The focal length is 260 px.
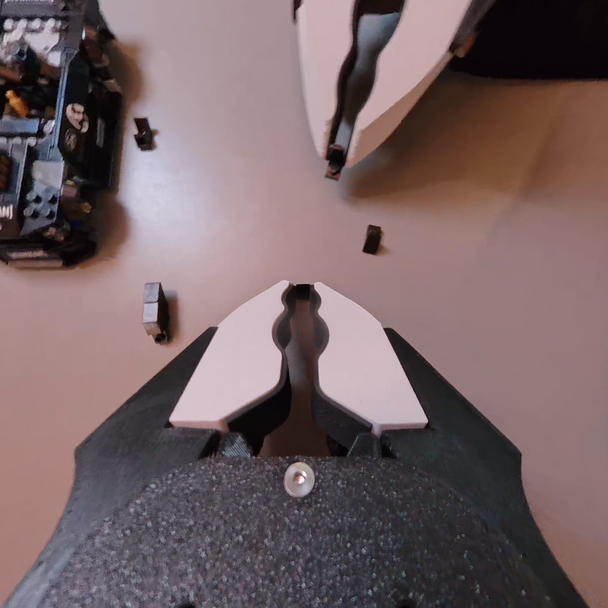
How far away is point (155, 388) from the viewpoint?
7.1 centimetres

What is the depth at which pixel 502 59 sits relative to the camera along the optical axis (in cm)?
15.5

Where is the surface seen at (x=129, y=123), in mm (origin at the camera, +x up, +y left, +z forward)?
(116, 112, 164)

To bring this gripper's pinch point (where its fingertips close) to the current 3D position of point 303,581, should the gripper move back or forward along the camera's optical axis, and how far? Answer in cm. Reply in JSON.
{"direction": "back", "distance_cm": 10.6}

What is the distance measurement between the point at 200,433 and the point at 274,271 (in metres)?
0.103

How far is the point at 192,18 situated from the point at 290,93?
0.088 meters

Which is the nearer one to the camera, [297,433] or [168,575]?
[168,575]

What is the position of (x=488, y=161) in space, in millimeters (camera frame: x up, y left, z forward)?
(88, -113, 157)

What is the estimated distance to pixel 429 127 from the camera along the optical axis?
16.0cm

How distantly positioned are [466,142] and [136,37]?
0.228 m

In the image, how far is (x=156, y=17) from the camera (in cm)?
17.3

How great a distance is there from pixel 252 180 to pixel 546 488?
235mm

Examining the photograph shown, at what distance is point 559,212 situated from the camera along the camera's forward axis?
0.152m

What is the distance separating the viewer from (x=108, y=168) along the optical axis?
15.7cm

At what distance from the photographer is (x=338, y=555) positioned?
0.040 m

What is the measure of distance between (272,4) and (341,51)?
0.405ft

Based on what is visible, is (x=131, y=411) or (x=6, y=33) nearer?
(x=131, y=411)

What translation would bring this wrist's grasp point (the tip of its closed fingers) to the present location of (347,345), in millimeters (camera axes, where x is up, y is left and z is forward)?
(-24, -16, -57)

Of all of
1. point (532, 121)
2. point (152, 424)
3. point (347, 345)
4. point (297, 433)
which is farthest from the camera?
point (532, 121)

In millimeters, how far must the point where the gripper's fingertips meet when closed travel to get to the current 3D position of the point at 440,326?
82

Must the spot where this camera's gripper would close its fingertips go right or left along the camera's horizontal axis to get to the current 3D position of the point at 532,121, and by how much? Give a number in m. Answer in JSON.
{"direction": "right", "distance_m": 0.144}

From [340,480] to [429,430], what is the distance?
2.7cm

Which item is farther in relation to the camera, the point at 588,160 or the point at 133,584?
the point at 588,160

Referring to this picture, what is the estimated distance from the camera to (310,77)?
0.116 metres

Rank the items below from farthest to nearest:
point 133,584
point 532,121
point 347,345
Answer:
point 532,121 > point 347,345 > point 133,584

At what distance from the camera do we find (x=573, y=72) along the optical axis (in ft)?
0.518

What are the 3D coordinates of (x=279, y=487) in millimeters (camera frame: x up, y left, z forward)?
(-35, 5, 48)
